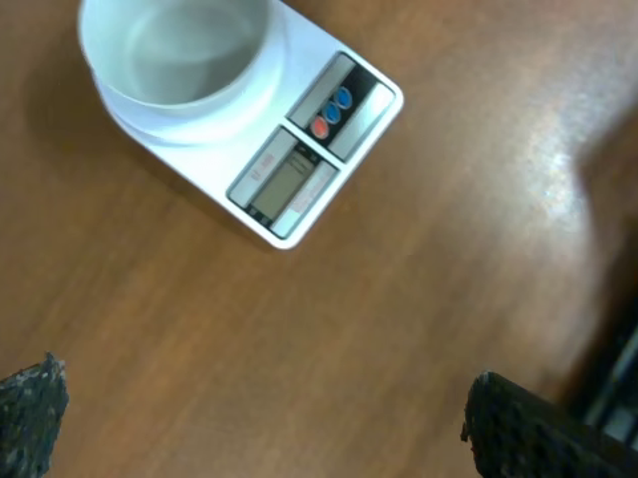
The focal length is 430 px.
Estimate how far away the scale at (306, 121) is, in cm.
32.8
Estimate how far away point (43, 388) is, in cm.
8.6
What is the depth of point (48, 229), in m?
0.340
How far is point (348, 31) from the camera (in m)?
0.350
